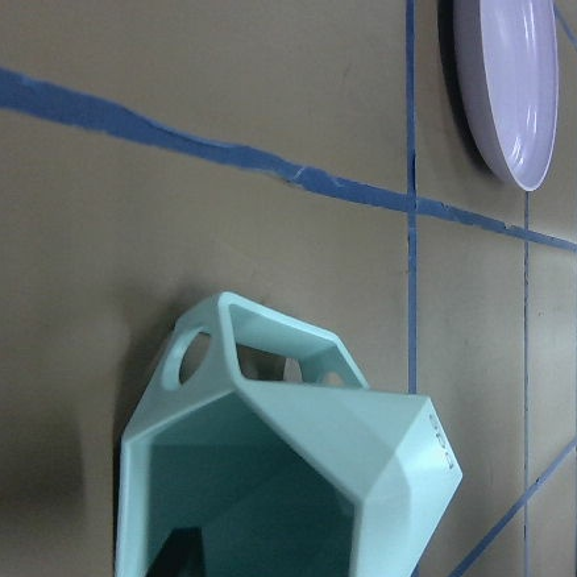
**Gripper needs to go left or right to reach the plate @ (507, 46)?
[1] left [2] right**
2

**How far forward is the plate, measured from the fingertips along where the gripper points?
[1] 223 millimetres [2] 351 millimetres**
2

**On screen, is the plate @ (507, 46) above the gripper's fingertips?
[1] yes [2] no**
1

